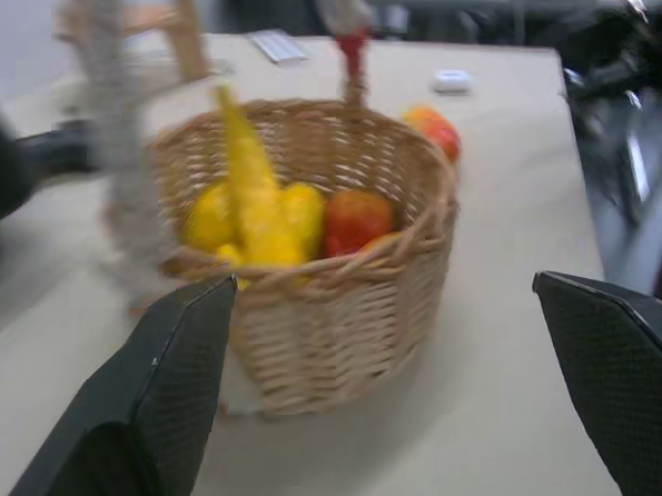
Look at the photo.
Prompt: What is the distance between the camera and pixel x=333, y=102? A rough figure will do.
Response: About 327 millimetres.

Prompt: If I'm looking through this camera, how far away is pixel x=423, y=97? A rough figure will do.
Response: About 587 millimetres.

Prompt: What distance separates pixel x=584, y=337 from the camera? A rough figure will do.
Response: About 82 millimetres.

Prompt: Can you tell me whether pixel x=297, y=117 or pixel x=422, y=236 is closer to the camera?
Response: Pixel x=422, y=236.

Prompt: Tell me the distance between the camera and pixel x=333, y=265. A rough figure will do.
Response: About 183 millimetres.

Prompt: Tell me the distance between the camera and pixel x=411, y=263. A rough figure will do.
Response: About 195 millimetres.

